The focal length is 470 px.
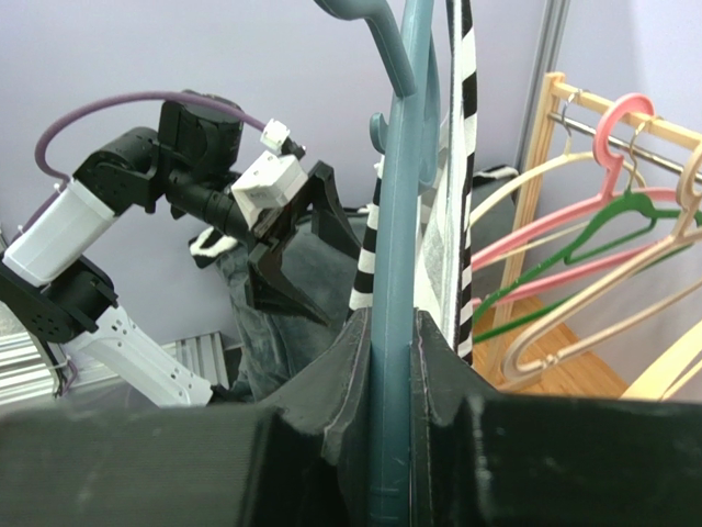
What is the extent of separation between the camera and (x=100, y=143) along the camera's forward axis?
78.0 cm

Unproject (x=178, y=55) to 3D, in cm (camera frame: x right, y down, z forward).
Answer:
(-26.3, -31.9, 74.1)

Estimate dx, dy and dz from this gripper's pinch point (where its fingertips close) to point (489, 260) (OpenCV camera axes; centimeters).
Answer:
(13.6, -2.0, 34.2)

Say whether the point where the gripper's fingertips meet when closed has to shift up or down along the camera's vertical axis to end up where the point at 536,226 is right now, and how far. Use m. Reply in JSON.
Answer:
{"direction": "up", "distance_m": 0.055}

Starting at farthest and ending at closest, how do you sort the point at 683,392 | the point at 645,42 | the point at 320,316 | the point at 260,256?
the point at 683,392 → the point at 645,42 → the point at 320,316 → the point at 260,256

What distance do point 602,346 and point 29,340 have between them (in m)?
1.213

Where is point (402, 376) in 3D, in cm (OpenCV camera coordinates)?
(1.2, 2.7, 11.2)

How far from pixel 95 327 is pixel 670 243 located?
672mm

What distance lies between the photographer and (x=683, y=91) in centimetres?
67.3

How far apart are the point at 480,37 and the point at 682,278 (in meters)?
0.559

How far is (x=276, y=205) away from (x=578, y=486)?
0.390 m

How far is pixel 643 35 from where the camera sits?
71.7 cm

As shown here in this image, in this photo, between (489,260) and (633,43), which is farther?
(633,43)

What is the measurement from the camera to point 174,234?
910 millimetres

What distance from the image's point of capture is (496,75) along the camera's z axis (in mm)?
907

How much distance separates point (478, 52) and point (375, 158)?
11.02 inches

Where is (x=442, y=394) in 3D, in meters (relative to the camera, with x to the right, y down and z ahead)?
(0.015, 0.022, 0.078)

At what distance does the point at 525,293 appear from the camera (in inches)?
22.58

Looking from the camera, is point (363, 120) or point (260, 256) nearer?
point (260, 256)

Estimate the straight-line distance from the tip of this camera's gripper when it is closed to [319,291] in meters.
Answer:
0.700

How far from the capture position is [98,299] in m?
0.630

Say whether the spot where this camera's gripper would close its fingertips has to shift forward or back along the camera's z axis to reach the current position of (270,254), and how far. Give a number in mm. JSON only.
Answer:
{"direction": "forward", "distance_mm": 282}

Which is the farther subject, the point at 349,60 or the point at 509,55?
the point at 509,55

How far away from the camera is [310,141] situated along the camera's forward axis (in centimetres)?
87.9

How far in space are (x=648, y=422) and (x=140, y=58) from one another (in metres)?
0.837

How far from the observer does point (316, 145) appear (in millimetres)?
887

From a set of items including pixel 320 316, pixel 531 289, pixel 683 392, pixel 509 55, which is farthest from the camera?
pixel 509 55
